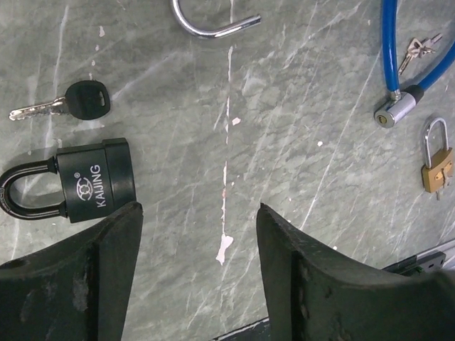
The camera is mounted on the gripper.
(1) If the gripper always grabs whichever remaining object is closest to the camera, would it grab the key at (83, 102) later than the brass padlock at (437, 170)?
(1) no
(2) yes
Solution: (1) no
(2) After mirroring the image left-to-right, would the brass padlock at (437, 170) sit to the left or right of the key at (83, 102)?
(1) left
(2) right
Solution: (1) left
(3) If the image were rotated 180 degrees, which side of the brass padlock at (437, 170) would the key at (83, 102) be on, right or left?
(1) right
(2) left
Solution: (1) right
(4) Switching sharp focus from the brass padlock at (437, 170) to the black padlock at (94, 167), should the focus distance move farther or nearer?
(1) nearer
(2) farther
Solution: (1) nearer
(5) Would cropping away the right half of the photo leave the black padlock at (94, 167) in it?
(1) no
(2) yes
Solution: (2) yes
